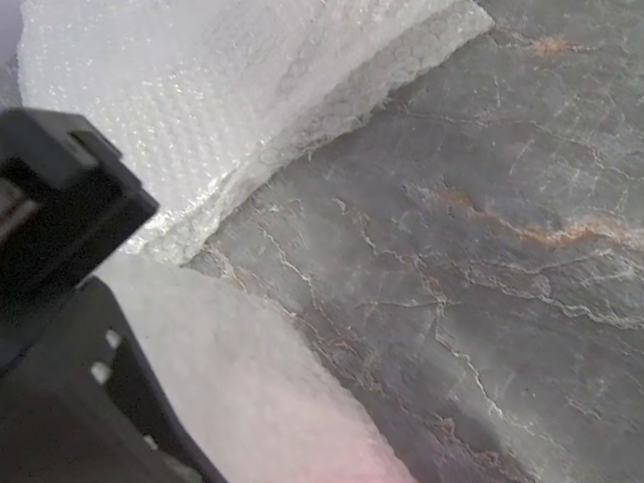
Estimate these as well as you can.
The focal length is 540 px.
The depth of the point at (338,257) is 288 millimetres.
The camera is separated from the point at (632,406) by 182 millimetres.
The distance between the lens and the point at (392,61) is 322 millimetres.
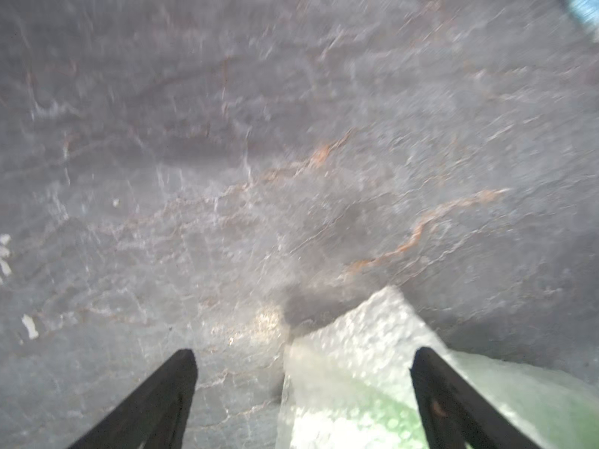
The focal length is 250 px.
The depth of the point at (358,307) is 238 millimetres.
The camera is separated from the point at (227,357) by 229 millimetres.
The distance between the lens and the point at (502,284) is 254 millimetres.
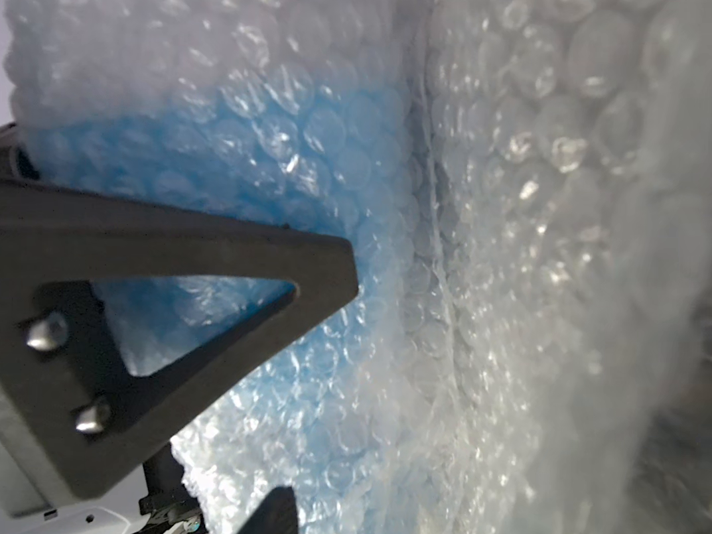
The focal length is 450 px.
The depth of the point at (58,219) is 85 millimetres.
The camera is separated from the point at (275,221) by 105 millimetres.
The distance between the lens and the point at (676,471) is 80 millimetres.
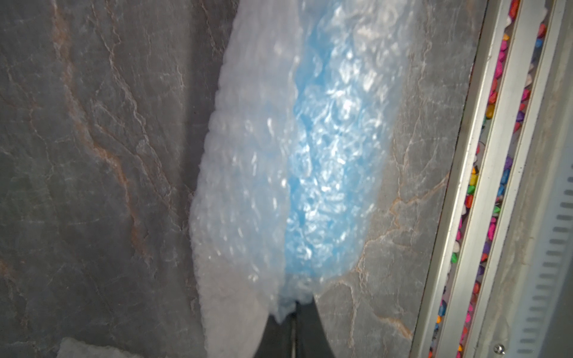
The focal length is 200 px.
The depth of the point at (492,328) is 192 millimetres.
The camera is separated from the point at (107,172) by 145 millimetres.
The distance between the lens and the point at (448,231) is 177 millimetres.
